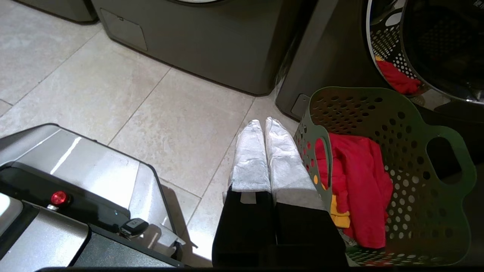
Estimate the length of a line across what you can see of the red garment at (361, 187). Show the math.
Real size: about 29.7 cm
Opposite edges: (360, 136), (364, 246)
Apparent size = sqrt((364 - 360)^2 + (246 - 136)^2) = 110 px
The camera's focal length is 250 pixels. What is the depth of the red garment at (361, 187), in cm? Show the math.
Depth = focal length * real size / apparent size = 250 * 29.7 / 110 = 67.5 cm
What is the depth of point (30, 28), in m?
0.87
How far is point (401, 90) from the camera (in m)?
0.58
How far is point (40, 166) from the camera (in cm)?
45.6
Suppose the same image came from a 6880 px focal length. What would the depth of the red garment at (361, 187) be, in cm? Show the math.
Depth = focal length * real size / apparent size = 6880 * 29.7 / 110 = 1857.6 cm
